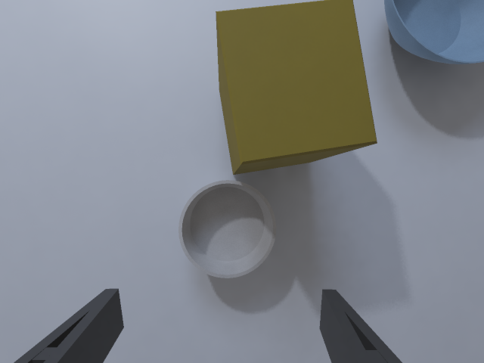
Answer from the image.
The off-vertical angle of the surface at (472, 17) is 41 degrees.
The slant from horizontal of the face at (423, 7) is 0 degrees.
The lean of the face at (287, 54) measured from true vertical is 90 degrees.
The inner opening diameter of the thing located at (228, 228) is 6.1 centimeters.
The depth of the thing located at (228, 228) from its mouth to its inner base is 2.2 centimeters.
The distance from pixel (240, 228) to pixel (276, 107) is 10.5 centimeters.
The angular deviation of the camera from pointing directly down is 5 degrees.
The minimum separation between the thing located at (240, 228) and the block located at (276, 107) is 0.5 centimeters.
